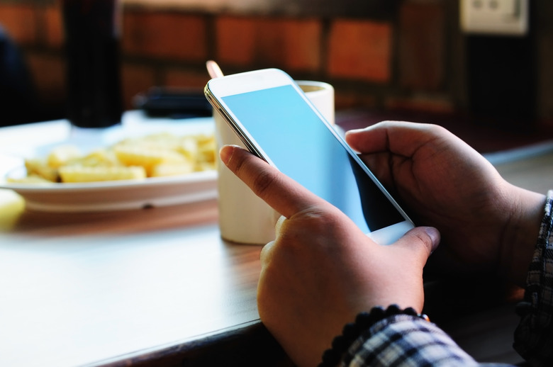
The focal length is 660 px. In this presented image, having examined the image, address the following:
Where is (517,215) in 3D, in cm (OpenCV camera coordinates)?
(21, 3, 58)

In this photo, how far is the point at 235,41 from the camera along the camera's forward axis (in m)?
1.60

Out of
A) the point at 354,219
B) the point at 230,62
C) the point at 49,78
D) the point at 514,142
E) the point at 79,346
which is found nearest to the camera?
the point at 79,346

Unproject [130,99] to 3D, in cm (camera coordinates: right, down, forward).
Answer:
(-44, -25, 201)

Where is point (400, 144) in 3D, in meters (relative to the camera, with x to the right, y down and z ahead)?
(0.11, -0.04, 0.60)

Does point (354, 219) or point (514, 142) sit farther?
point (514, 142)

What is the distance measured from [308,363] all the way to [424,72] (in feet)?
3.01

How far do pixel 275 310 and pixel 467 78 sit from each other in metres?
0.86

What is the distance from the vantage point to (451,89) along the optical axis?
1230 mm

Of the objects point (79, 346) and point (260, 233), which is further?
point (260, 233)

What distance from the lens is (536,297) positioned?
20.4 inches

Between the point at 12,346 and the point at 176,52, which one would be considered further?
the point at 176,52

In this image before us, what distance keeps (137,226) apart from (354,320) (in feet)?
1.02

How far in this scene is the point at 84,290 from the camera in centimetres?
51

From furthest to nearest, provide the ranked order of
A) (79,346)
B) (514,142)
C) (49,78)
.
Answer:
(49,78), (514,142), (79,346)

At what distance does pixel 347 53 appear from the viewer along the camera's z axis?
1.38 meters

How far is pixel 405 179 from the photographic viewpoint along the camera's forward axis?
607 mm

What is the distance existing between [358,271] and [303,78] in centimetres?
108

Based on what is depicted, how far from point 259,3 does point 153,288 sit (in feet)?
3.65

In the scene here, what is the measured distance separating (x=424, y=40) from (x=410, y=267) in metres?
0.86

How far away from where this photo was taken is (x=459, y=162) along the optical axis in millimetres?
567

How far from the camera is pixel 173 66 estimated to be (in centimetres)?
182

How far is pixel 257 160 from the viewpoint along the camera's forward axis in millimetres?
489
